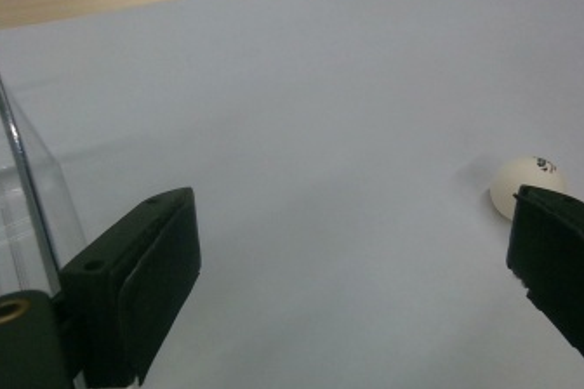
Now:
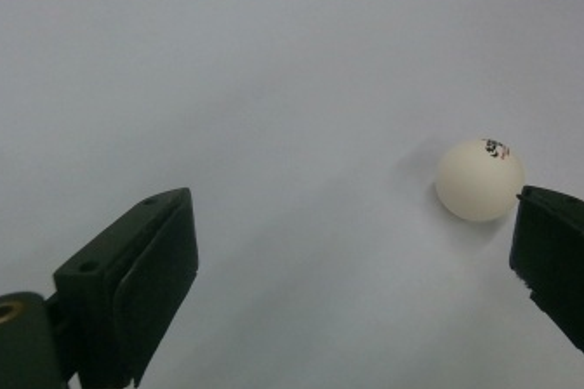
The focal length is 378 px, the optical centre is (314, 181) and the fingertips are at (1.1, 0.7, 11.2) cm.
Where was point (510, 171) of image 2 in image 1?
[555, 182]
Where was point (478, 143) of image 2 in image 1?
[530, 159]
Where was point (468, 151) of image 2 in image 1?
[520, 166]
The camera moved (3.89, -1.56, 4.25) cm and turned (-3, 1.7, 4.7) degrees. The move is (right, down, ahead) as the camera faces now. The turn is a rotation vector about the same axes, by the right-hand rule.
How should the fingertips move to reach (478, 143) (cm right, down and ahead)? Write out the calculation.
In image 1: (530, 159)
Lens distortion: small
With the camera's turn undone = (530, 159) rotated by (3, -1.7, -4.7) degrees = (513, 123)
Parallax in x = 513 - 478 = 35 px
Pixels from centre = 513 - 314 = 199 px
Depth = (focal length * move right - pixels from centre * move ahead) / parallax = (378 * 3.89 - 199 * 4.25) / 35 = (1470.42 - 845.75) / 35 = 624.67 / 35 = 17.8 cm
Right of the camera = (x - centre x) * depth / focal length = (478 - 314) * 17.8 / 378 = 7.7 cm
Down from the camera = (y - centre y) * depth / focal length = (143 - 181) * 17.8 / 378 = -1.8 cm
Offset = (right, down, depth) - fingertips = (7.7, -1.8, 17.8) - (1.1, 0.7, 11.2) = (6.6, -2.5, 6.6) cm
Would the fingertips close on that exact spot? no
